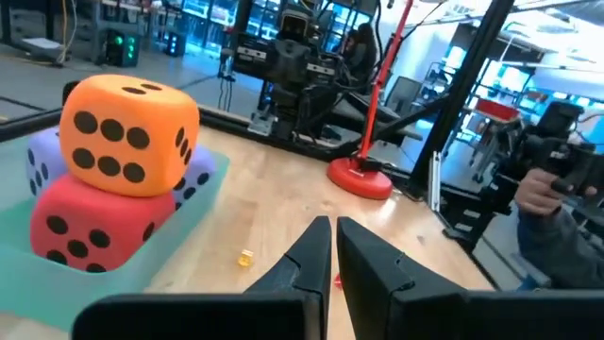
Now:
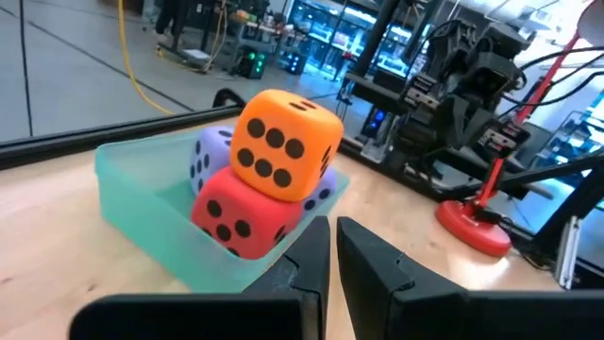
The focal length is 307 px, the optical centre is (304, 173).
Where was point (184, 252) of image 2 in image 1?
[23, 285]
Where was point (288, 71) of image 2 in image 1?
[167, 53]
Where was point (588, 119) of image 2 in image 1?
[444, 68]
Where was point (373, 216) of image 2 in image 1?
[266, 189]
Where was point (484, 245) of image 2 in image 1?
[371, 192]
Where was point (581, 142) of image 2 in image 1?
[442, 88]
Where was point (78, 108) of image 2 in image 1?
out of view
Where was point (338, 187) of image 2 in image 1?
[217, 168]
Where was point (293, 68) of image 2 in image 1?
[172, 50]
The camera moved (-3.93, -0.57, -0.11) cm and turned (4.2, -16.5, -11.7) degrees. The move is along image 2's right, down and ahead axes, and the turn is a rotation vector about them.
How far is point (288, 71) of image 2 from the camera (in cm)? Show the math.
In image 1: (167, 53)
Lens distortion: small
Without the rotation = (167, 53) rotated by (-4.2, 16.5, 11.7) degrees = (287, 71)
Shift in x = 287 − 288 = -1 px, too small to triangulate
Estimated depth ≈ 488.2 cm
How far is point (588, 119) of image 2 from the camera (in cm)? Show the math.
In image 1: (444, 68)
Lens distortion: small
Without the rotation = (444, 68) rotated by (-4.2, 16.5, 11.7) degrees = (587, 119)
Shift in x = 587 − 588 = -1 px, too small to triangulate
Estimated depth ≈ 363.7 cm
